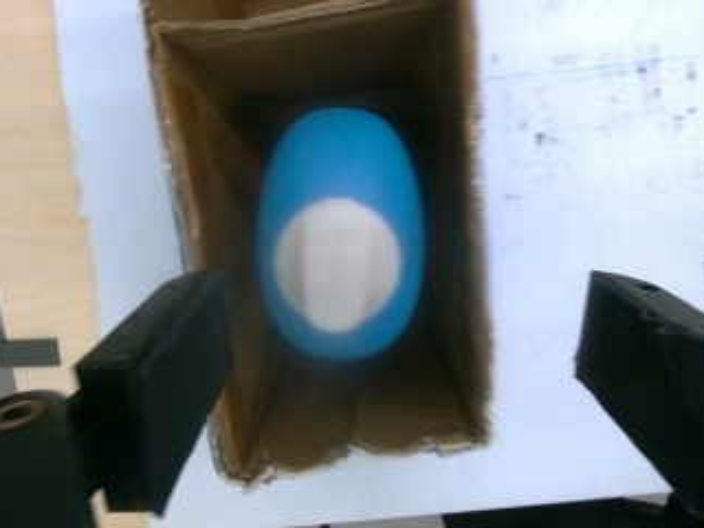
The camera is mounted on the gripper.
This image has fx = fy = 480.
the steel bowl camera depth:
not in the image
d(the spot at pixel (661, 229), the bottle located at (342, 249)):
26.9 cm
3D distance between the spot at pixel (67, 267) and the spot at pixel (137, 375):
32.7 cm
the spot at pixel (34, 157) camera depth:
33.1 cm
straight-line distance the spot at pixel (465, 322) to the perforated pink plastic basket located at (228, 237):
can't see any perforated pink plastic basket
